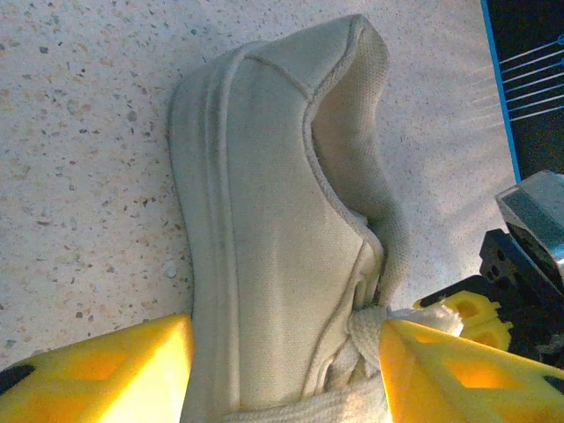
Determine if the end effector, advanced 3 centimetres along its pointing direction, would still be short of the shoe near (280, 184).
yes
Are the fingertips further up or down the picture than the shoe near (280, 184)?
down
